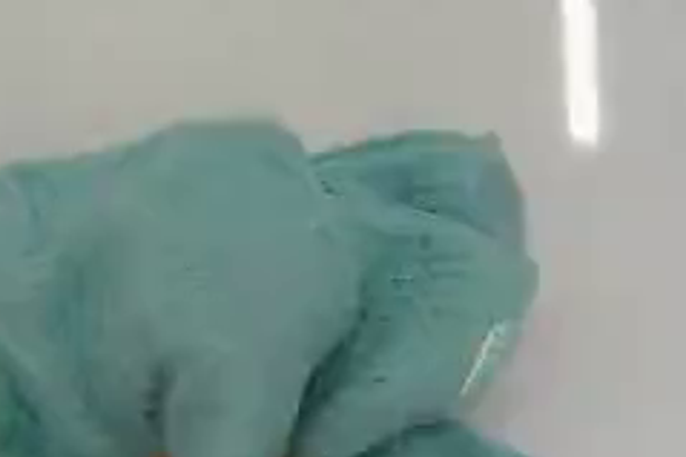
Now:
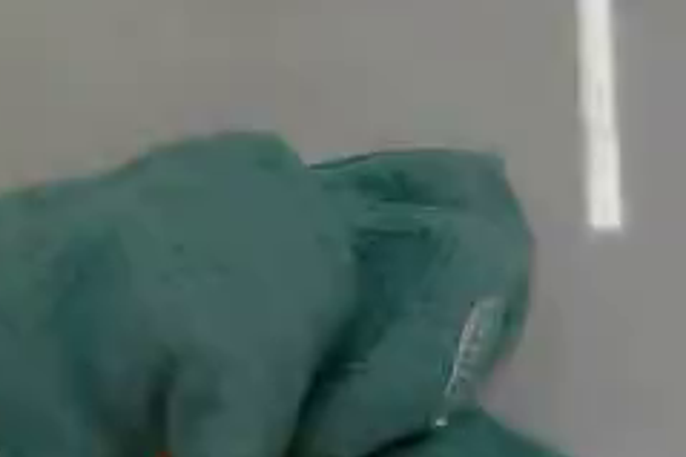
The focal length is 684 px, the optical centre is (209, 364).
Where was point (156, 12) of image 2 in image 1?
out of view
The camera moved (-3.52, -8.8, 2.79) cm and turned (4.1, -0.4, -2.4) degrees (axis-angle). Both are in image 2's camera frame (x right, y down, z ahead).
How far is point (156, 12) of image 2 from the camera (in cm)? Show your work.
Match in image 1: out of view, so can't triangulate
Depth by eye ~ 25.2 cm
